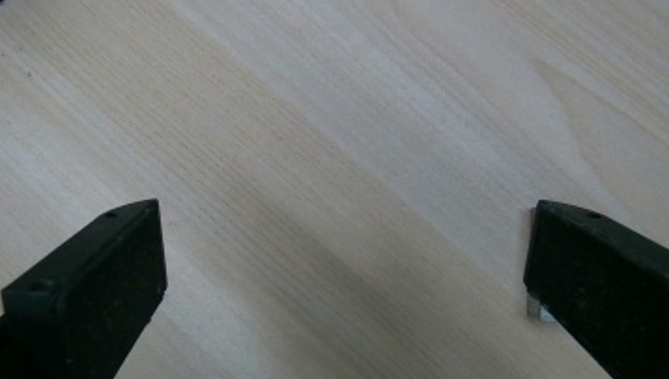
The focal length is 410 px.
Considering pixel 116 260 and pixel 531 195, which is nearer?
pixel 116 260

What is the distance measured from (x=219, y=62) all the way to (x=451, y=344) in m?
0.124

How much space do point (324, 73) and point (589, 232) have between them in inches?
3.73

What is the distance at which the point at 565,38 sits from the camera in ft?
0.486

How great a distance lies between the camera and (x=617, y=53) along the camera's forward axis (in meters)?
0.149

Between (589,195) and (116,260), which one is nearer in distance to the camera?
(116,260)

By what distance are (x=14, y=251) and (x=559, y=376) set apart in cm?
18.6

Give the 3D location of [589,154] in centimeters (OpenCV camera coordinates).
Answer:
(8.7, -1.2, 14.4)

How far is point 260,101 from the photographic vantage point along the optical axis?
14.0cm

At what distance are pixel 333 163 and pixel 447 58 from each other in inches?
2.16

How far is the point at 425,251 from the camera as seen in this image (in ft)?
0.451

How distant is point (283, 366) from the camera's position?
0.431 feet

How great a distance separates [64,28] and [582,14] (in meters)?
0.186

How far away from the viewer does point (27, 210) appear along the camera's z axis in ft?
0.435

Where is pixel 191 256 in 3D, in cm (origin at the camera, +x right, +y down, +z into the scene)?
(-4.8, 2.3, 13.4)

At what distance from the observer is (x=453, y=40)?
0.479 ft

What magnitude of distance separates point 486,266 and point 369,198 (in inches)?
1.76

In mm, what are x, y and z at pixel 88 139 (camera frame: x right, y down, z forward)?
(-86, -18, 136)

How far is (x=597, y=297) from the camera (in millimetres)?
79

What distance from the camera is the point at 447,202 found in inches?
5.50
